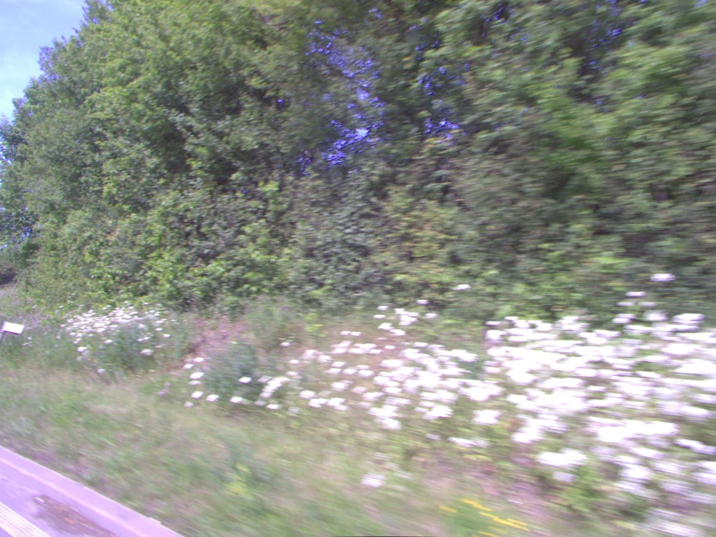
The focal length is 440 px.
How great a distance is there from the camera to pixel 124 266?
1171 centimetres

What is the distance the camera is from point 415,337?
594cm

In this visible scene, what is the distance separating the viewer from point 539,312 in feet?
16.5

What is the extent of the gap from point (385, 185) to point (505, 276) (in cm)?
261

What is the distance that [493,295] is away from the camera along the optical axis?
561cm

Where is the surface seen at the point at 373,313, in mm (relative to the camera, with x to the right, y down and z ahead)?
(252, 672, 6755)

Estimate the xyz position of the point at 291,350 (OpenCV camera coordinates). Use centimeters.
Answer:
(-99, 119, 667)

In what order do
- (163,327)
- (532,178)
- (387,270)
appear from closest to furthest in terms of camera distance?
(532,178) → (387,270) → (163,327)

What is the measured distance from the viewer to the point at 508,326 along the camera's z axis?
4.70 m

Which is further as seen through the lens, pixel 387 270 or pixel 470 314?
pixel 387 270

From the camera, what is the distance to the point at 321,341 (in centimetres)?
638

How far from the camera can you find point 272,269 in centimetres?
863

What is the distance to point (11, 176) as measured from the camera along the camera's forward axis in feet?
88.5

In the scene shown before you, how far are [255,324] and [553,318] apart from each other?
4321 millimetres

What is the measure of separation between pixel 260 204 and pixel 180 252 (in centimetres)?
267

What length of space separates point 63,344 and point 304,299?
4.83 metres

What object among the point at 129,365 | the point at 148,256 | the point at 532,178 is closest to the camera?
the point at 532,178

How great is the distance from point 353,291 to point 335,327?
0.89m

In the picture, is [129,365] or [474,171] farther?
[129,365]

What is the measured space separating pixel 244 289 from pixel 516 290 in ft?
18.8

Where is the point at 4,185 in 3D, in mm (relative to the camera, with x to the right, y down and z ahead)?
(-20623, -4661, 27026)

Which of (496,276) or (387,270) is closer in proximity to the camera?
(496,276)

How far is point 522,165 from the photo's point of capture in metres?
5.56
